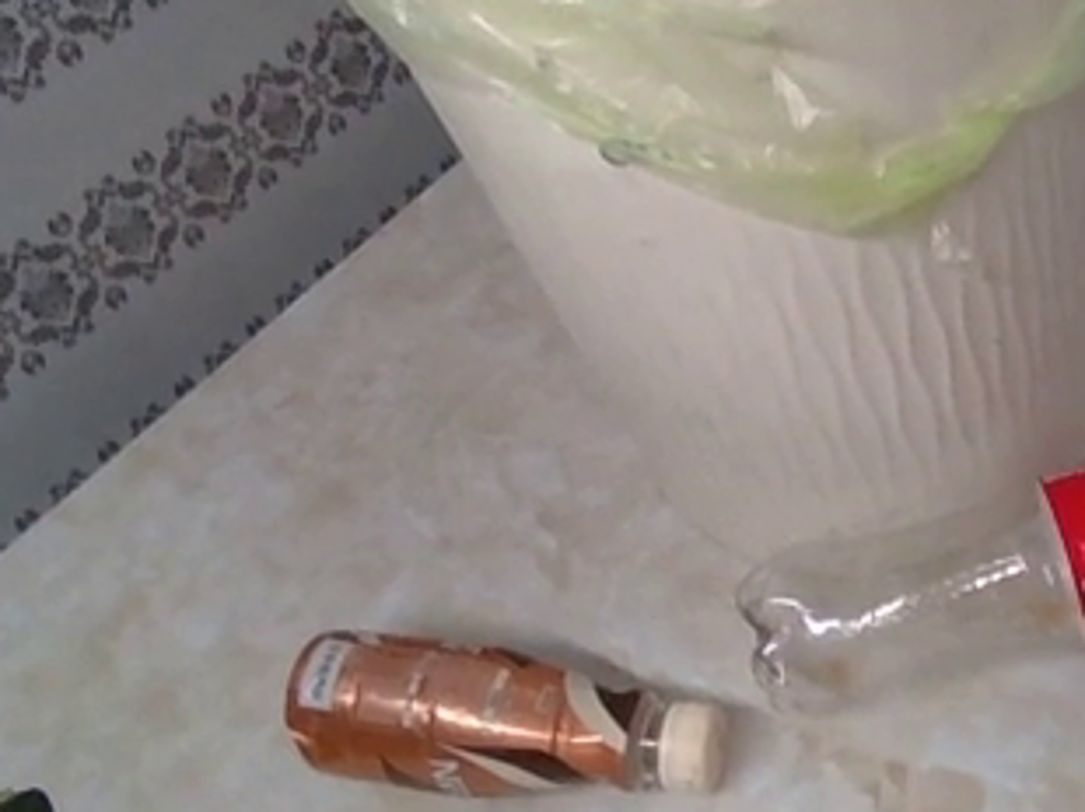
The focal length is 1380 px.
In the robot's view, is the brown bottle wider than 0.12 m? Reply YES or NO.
NO
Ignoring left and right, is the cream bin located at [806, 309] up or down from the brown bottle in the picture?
Up
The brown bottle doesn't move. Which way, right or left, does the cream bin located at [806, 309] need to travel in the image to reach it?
Left
